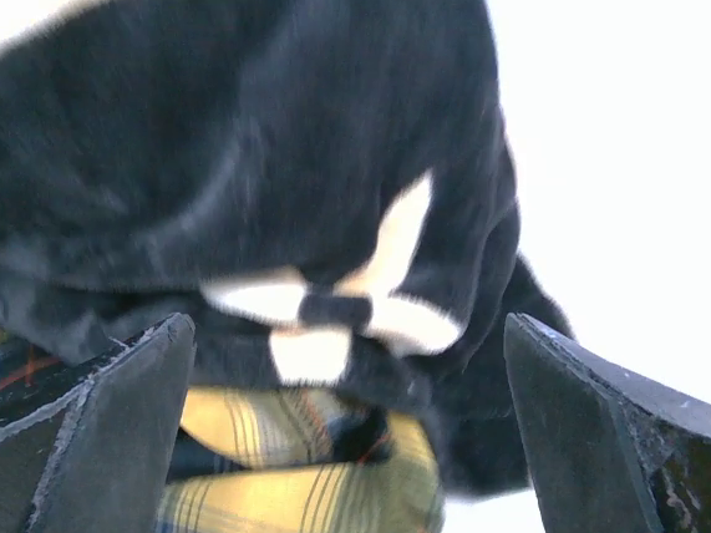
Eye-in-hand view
Who's farther from the camera here, the surface at x=325, y=232 or the surface at x=101, y=499?
The surface at x=325, y=232
From this vantage point, how far off is the yellow plaid cloth seen at x=308, y=482?
0.199 meters
For the log: distance between the yellow plaid cloth seen at x=308, y=482 and the surface at x=126, y=292?
0.105 meters
How far off is the surface at x=499, y=507 from whoever took this picture?
0.260 meters
how much further back is the surface at x=126, y=292 compared to the surface at x=71, y=147
0.048 meters
